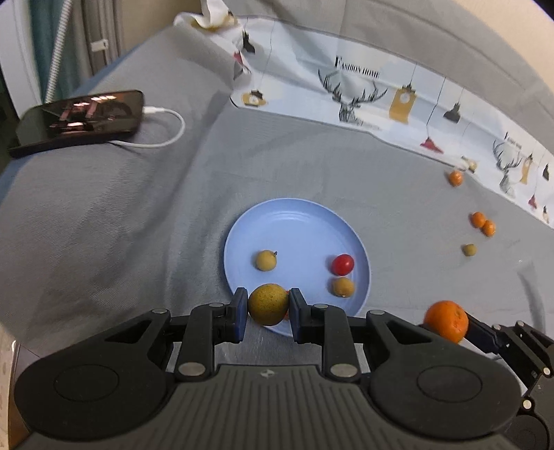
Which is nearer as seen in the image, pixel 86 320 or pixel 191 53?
pixel 86 320

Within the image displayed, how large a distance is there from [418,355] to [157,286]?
0.28 meters

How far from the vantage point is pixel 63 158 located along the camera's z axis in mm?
175

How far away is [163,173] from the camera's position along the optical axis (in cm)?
27.6

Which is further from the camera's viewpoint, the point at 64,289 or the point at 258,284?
the point at 258,284

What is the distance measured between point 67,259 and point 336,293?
30.4cm

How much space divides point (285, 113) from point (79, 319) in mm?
543

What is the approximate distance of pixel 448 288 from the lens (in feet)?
1.24

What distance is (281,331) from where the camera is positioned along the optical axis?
0.28 metres

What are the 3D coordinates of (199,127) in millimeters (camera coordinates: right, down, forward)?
(-113, -142, 348)

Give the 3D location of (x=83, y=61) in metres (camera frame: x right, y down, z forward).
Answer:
(-0.575, -0.503, 0.493)

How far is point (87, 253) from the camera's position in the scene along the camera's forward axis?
0.17 metres

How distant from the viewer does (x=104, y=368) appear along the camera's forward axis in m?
0.05

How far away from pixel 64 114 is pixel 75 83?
57.9cm

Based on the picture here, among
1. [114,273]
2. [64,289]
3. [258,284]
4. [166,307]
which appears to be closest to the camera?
[64,289]

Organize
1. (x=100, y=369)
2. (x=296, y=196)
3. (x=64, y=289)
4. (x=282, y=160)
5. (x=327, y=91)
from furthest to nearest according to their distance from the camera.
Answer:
(x=327, y=91) → (x=282, y=160) → (x=296, y=196) → (x=64, y=289) → (x=100, y=369)

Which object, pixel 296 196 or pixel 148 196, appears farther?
pixel 296 196

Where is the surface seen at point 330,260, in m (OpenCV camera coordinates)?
(0.075, 0.050, 0.355)

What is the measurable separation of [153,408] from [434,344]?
0.08 meters

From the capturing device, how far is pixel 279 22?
1.522 feet

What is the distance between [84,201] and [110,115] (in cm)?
9.7

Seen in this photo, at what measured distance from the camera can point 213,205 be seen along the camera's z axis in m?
0.37

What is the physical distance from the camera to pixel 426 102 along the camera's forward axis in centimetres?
57.1
